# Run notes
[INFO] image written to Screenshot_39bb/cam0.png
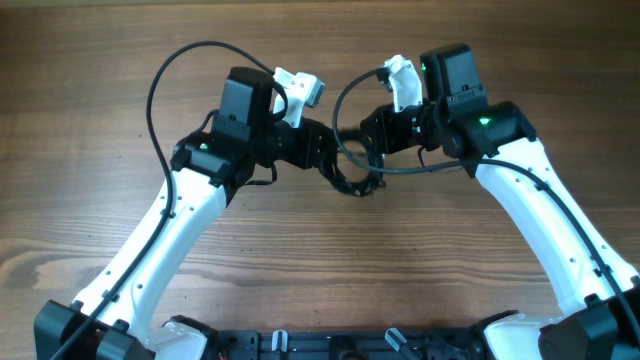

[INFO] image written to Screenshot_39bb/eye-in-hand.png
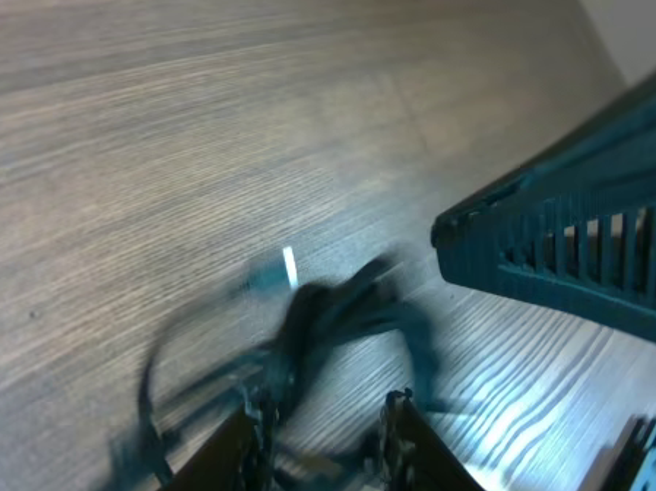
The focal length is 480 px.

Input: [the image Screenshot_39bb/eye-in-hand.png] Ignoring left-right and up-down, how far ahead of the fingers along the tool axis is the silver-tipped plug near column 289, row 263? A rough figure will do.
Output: 9 inches.
